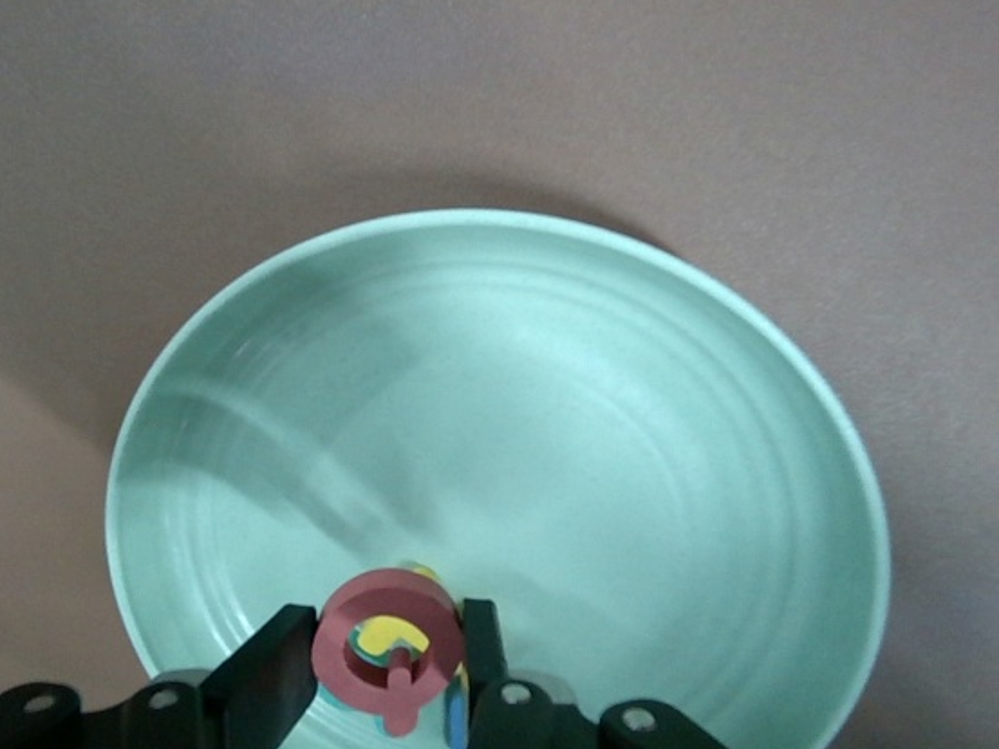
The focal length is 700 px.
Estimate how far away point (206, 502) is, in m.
0.203
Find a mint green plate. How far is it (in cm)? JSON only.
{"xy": [519, 403], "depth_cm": 18.4}
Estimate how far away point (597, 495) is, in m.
0.193
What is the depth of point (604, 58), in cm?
15.6
